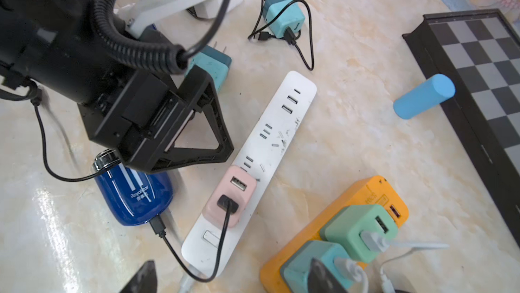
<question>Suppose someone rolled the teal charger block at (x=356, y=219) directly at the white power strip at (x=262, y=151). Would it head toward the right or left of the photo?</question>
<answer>left</answer>
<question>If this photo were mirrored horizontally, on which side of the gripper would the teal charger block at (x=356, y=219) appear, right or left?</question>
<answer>left</answer>
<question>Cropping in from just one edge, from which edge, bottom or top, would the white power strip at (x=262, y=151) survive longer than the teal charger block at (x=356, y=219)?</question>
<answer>bottom</answer>
